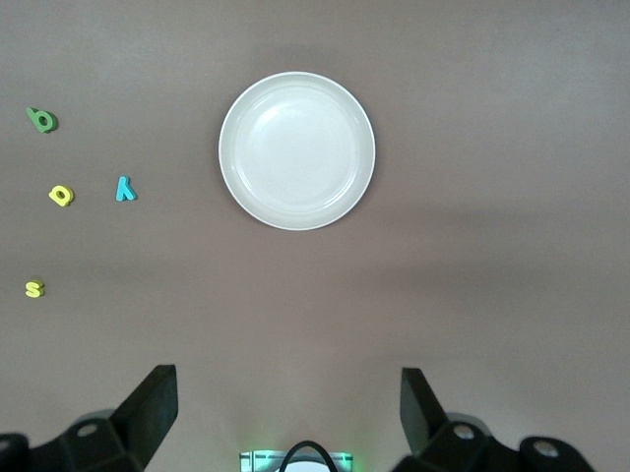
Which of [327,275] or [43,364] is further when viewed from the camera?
[43,364]

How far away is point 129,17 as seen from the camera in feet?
1.493

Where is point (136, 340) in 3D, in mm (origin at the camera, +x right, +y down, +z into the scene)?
(-282, 161, 588)

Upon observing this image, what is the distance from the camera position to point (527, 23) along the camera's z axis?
0.464 m

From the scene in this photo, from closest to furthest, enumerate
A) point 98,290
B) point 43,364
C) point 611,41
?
point 611,41 < point 98,290 < point 43,364

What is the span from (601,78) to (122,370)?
0.804 m

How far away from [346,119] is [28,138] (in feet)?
1.373

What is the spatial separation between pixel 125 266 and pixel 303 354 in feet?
0.977

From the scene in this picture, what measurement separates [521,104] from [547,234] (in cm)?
18.9

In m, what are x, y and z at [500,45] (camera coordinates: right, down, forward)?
(0.228, -0.240, 0.471)

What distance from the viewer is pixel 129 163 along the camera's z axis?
0.507m

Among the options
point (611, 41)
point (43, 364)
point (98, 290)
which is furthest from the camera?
point (43, 364)

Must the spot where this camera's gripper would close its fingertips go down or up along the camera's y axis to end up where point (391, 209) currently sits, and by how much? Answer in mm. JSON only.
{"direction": "up", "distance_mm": 98}

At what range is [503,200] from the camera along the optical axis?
529 millimetres

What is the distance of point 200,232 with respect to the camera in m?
0.538

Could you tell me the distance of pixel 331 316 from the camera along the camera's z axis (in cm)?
57.9

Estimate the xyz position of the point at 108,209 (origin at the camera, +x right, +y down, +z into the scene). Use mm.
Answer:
(-290, -38, 526)

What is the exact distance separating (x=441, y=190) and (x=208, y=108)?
329mm

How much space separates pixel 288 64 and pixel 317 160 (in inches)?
4.89

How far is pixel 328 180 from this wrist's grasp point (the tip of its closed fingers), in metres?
0.377

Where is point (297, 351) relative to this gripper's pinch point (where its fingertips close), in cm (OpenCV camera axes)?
(-2.0, 11.9, 43.4)

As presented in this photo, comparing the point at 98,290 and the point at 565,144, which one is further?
the point at 98,290

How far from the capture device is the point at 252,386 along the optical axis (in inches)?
24.29

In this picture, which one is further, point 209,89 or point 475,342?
point 475,342

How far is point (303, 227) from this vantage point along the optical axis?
51.5cm

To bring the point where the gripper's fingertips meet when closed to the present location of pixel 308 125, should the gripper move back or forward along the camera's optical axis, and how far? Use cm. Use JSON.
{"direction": "forward", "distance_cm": 32.9}

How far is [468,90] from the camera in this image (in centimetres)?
48.6
